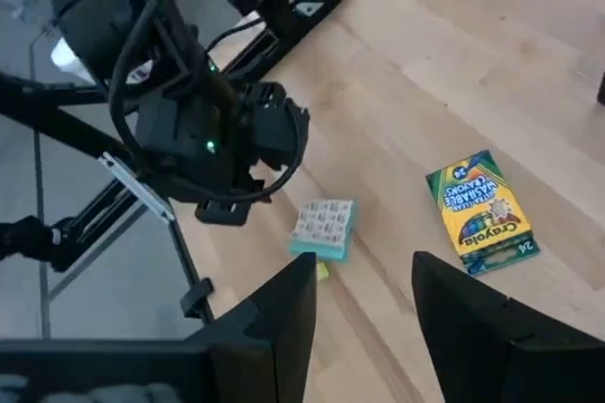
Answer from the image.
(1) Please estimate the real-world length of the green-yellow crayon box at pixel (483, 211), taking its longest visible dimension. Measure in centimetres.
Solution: 11.6 centimetres
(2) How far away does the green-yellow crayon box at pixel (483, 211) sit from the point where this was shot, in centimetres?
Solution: 36.2 centimetres
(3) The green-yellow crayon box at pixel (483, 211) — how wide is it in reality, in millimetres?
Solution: 72 millimetres
